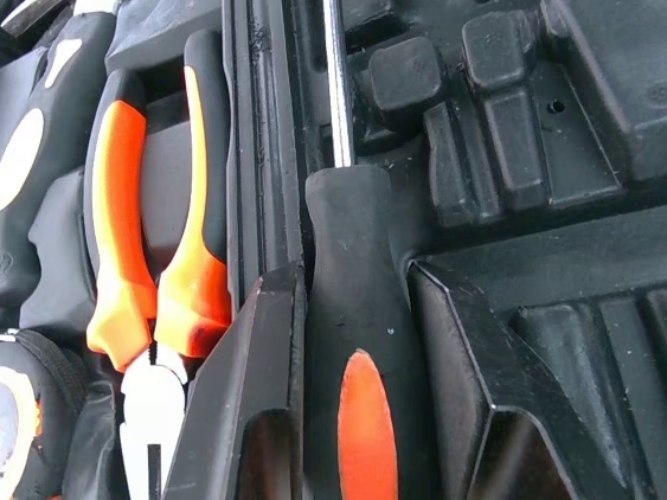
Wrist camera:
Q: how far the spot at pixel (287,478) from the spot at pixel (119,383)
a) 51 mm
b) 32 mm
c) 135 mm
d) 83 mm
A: d
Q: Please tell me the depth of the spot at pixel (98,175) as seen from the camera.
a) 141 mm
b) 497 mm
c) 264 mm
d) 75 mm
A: a
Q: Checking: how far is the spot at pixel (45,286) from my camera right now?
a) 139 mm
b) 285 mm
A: a
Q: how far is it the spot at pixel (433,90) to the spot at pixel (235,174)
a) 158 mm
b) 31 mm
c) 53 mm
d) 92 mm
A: c
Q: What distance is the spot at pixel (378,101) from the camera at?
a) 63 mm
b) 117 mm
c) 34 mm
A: b
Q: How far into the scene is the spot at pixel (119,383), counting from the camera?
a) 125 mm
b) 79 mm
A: a
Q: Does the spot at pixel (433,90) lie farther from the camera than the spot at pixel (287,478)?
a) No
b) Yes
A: b
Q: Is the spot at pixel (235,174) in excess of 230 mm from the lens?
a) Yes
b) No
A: b
